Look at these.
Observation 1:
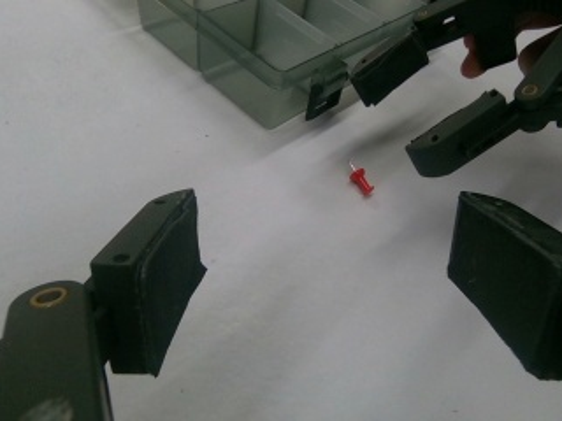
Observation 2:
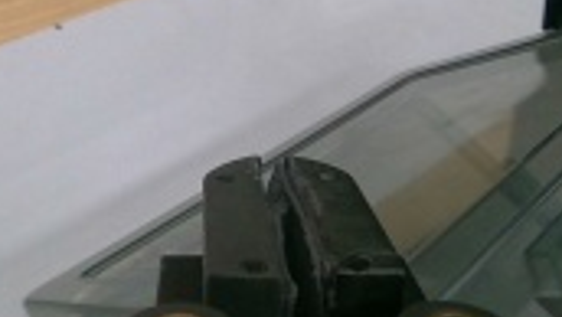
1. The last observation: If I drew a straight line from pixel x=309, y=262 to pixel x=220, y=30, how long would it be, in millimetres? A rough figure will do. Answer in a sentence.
It comes to 290 mm.
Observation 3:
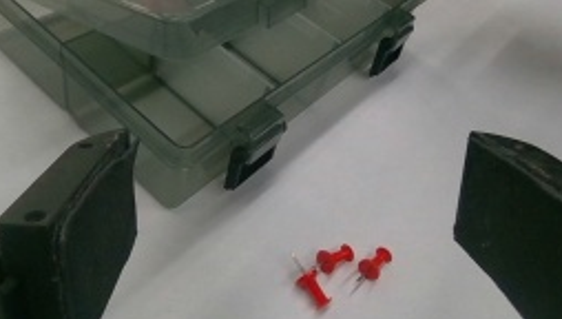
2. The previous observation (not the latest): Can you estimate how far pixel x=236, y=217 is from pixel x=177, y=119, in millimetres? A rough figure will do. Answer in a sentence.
That's roughly 228 mm.
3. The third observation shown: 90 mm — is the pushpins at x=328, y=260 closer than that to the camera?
No.
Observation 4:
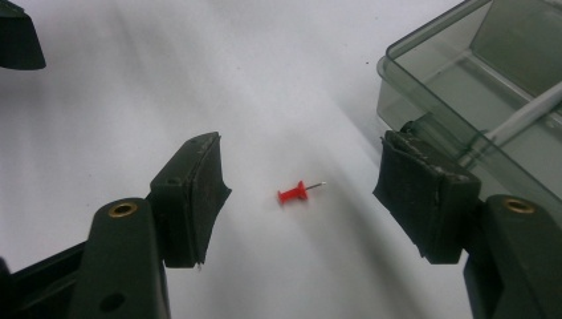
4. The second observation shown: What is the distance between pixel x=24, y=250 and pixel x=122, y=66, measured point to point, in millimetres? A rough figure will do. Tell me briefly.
Just about 108 mm.
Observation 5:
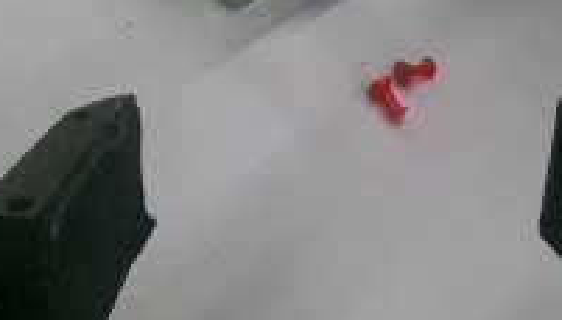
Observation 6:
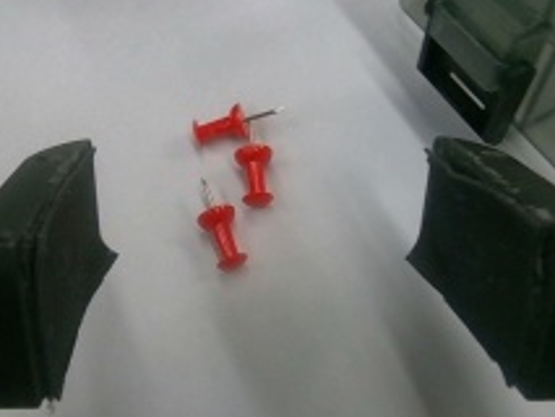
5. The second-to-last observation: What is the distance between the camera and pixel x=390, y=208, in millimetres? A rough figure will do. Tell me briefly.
Around 177 mm.
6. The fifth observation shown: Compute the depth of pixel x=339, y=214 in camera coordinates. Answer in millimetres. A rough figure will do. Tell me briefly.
Estimated at 173 mm.
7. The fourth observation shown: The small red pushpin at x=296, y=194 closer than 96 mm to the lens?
No.
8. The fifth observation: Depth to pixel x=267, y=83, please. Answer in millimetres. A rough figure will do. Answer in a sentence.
I'd say 193 mm.
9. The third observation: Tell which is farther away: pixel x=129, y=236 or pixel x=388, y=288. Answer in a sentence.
Pixel x=388, y=288 lies farther out.
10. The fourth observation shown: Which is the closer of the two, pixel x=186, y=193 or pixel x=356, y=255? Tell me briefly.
Pixel x=186, y=193.
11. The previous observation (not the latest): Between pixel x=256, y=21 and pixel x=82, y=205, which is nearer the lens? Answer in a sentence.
The closer one is pixel x=82, y=205.
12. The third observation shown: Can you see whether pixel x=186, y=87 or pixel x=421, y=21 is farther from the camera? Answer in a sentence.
Pixel x=421, y=21, it's more distant.
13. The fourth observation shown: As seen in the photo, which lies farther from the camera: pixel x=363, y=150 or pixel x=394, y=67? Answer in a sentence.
It would be pixel x=363, y=150.
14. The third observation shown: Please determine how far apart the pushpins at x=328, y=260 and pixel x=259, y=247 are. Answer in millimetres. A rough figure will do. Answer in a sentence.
I'd say 27 mm.
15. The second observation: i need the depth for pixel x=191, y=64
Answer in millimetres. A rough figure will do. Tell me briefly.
Somewhere near 341 mm.
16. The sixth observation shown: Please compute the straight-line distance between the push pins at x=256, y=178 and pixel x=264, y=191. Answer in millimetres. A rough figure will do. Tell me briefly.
Around 4 mm.
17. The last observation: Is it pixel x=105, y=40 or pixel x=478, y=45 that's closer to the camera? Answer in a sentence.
Pixel x=478, y=45 is closer to the camera.
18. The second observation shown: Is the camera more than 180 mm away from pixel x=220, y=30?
Yes.
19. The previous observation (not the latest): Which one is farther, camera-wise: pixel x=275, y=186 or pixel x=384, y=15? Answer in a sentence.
Pixel x=384, y=15 sits farther back.
